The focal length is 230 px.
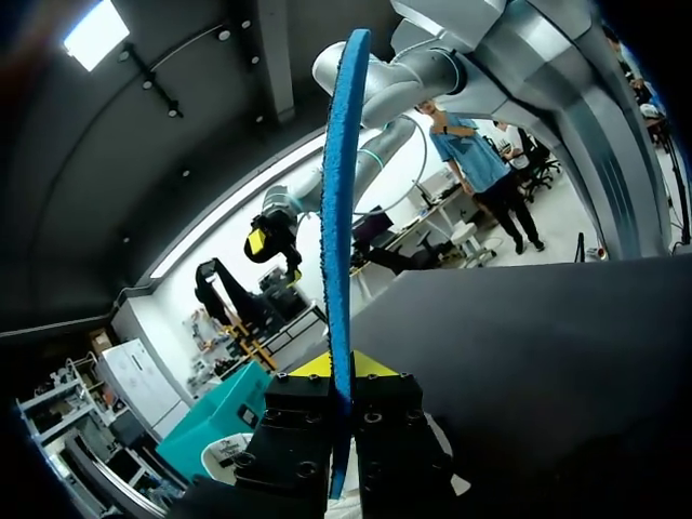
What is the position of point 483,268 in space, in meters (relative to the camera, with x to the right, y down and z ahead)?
(0.333, 0.009, 0.473)

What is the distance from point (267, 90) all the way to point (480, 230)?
11.648ft

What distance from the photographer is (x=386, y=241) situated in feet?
9.849

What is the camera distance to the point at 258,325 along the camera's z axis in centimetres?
249.6

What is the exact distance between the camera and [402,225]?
10.856 feet

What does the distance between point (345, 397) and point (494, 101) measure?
0.590 meters

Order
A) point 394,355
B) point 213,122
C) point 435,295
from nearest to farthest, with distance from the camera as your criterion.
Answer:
point 394,355
point 435,295
point 213,122

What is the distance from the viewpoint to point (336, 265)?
0.071m

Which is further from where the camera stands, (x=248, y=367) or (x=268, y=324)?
(x=268, y=324)

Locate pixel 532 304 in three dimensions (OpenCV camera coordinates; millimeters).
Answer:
(283, 59, 254)

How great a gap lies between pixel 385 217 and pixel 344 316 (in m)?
3.225

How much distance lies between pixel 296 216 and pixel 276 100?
2643 mm

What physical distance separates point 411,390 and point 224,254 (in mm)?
3477

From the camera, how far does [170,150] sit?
1.961m

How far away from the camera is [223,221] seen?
307.3 cm

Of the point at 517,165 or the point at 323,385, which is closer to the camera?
the point at 323,385

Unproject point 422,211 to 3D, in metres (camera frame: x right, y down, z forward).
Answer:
(1.133, -0.779, 3.133)

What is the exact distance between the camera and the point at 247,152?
2.769 m

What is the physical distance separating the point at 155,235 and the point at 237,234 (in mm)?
1366

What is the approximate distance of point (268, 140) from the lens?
2.819 m

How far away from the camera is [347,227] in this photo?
2.72 inches

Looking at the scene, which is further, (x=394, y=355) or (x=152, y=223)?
(x=152, y=223)

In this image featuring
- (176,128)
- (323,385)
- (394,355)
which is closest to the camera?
(323,385)
